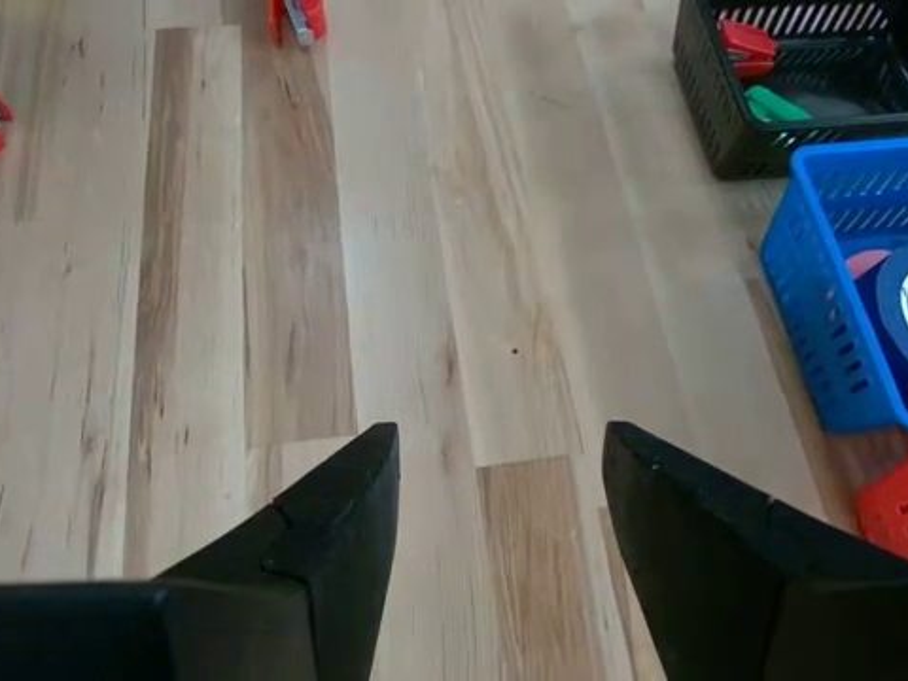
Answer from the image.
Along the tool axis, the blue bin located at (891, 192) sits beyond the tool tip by 17 cm.
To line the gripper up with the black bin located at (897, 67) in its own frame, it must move 8 cm up.
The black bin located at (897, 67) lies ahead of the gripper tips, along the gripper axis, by 26 cm.
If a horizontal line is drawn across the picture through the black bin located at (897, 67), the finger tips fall below it.
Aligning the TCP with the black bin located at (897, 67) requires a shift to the right.
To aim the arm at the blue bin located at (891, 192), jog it 18 cm to the right and 3 cm up.
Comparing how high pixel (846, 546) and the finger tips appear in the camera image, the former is lower.
